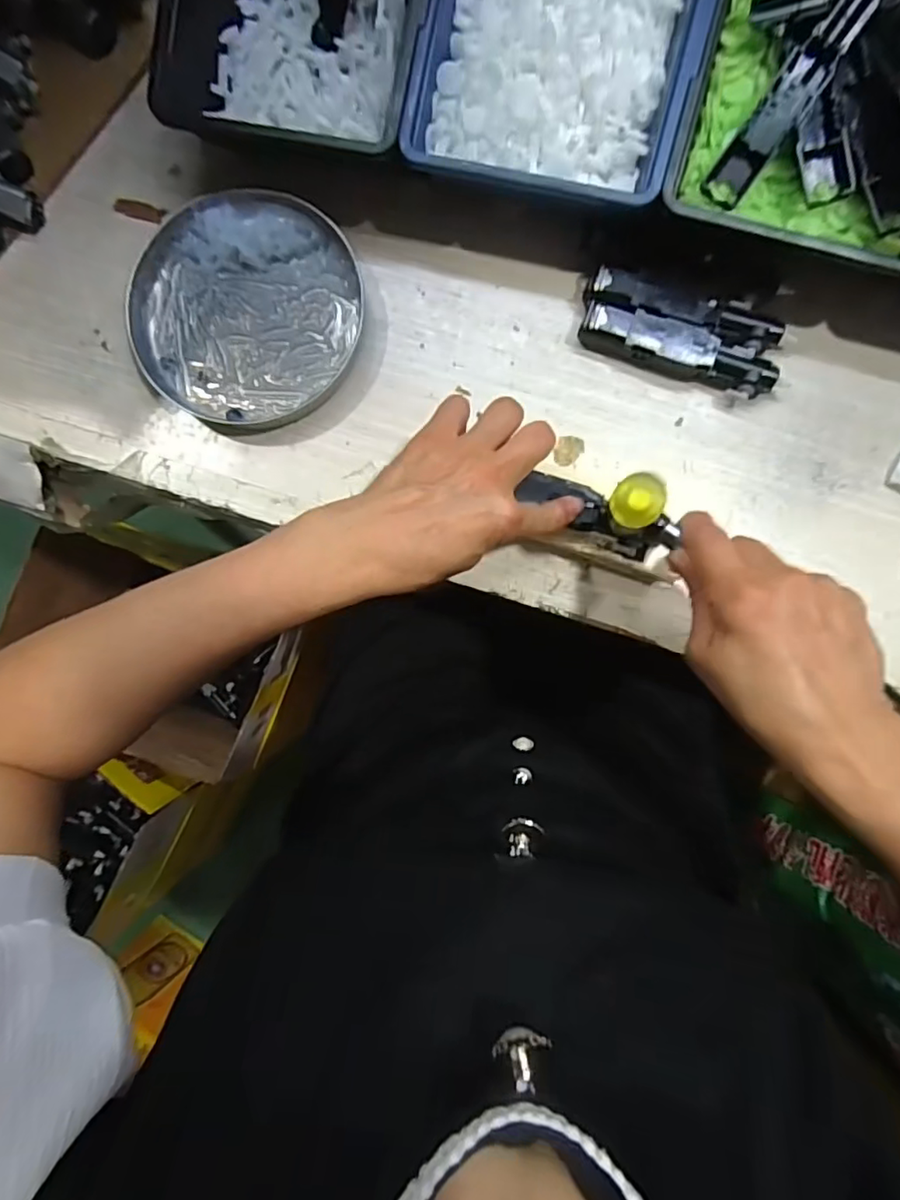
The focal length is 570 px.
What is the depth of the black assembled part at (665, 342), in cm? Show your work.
Endpoints: (581, 321), (779, 378)
Real span ≈ 12.6 cm
Span in the image = √((779 - 581)² + (378 - 321)²) = 206 px
Distance = focal length × real span / span in the image = 570 × 12.6 / 206 = 34.9 cm
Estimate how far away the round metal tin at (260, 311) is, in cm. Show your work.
Endpoints: (244, 189), (244, 434)
Real span ≈ 15.5 cm
Span in the image = 434 - 189 = 245 px
Distance = focal length × real span / span in the image = 570 × 15.5 / 245 = 36.1 cm
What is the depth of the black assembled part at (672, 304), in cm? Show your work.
Endpoints: (587, 282), (782, 337)
Real span ≈ 12.5 cm
Span in the image = √((782 - 587)² + (337 - 282)²) = 203 px
Distance = focal length × real span / span in the image = 570 × 12.5 / 203 = 35.1 cm
